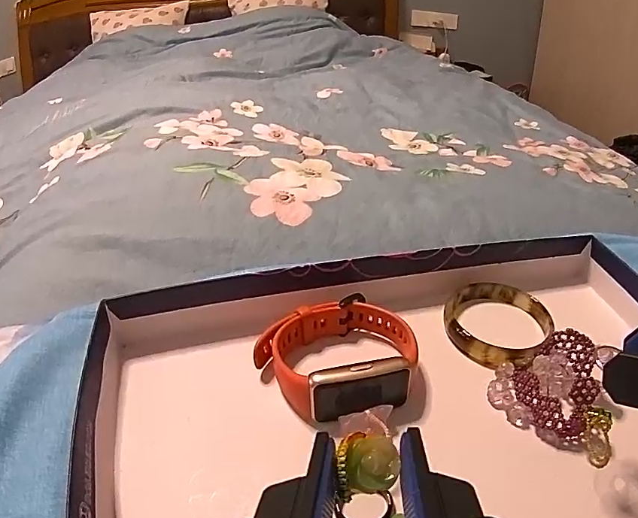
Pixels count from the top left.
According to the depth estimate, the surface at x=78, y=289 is 373 millimeters from the camera.
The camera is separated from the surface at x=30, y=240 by 430 millimeters.
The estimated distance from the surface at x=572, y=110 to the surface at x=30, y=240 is 2398 millimeters.
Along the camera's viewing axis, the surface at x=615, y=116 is 1759 millimeters out.
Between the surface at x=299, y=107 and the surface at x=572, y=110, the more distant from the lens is the surface at x=572, y=110.
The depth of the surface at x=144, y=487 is 158 millimeters.
